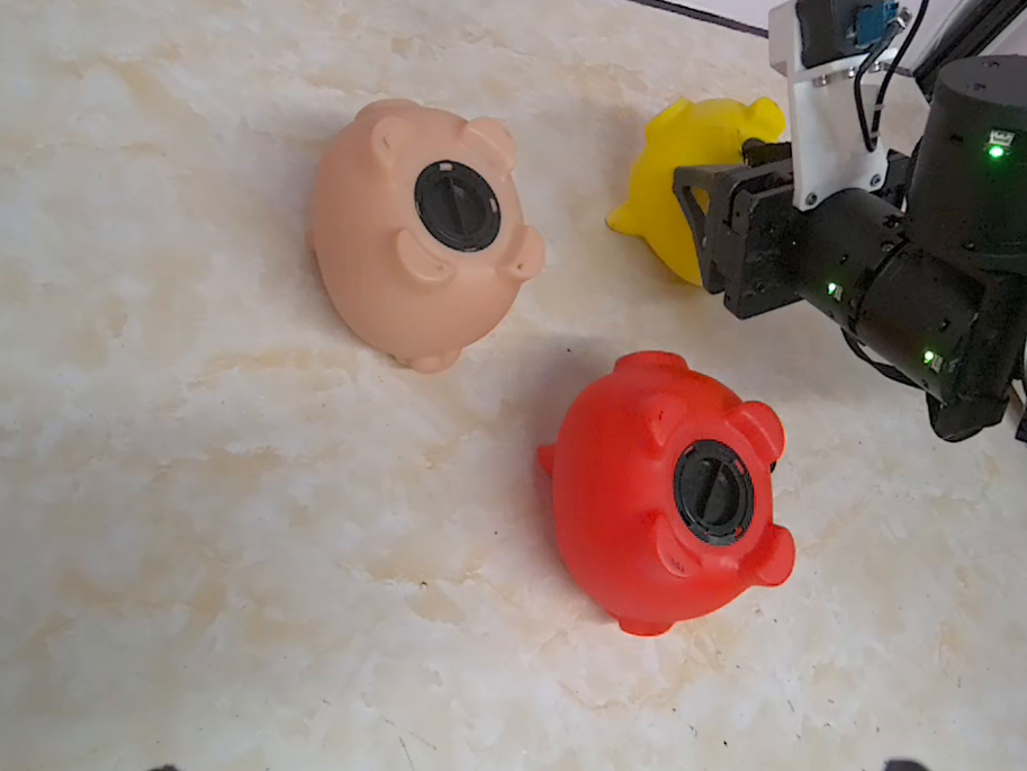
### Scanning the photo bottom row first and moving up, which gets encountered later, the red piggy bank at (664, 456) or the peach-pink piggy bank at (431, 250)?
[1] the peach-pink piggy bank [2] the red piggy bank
1

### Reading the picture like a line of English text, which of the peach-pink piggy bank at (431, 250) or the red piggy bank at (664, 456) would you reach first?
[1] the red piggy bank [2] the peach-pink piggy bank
2

